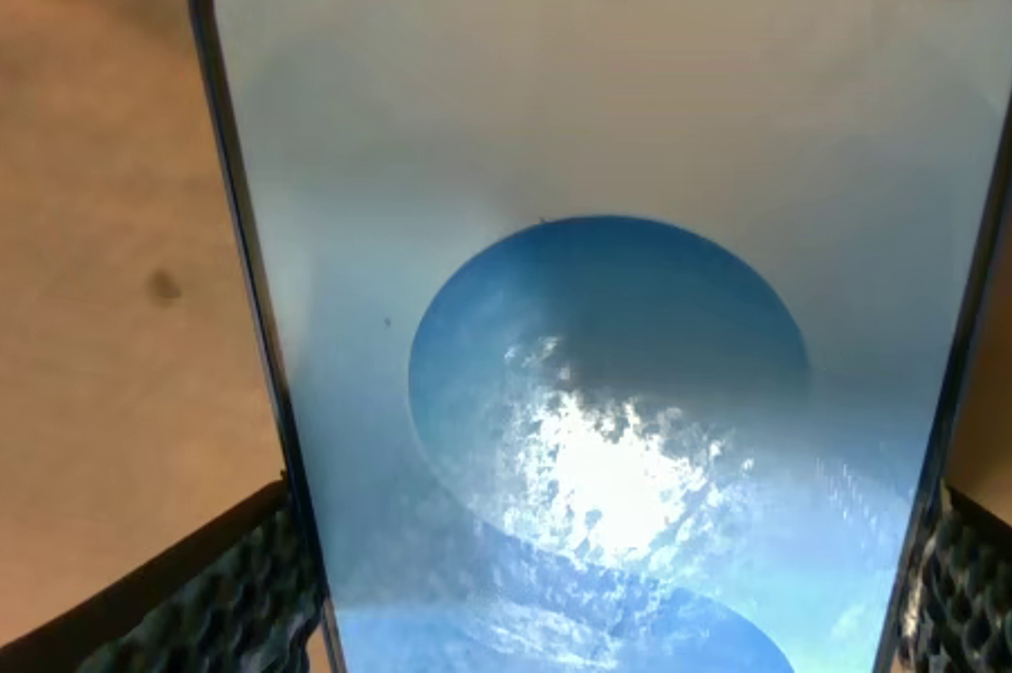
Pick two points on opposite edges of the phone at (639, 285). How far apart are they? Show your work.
True span ≈ 7.4 cm
Edges: (248, 281), (984, 289)
Span in the image = √((984 − 248)² + (289 − 281)²) = 736 px
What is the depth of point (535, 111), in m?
0.065
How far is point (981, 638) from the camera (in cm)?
8.0
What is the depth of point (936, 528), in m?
0.088
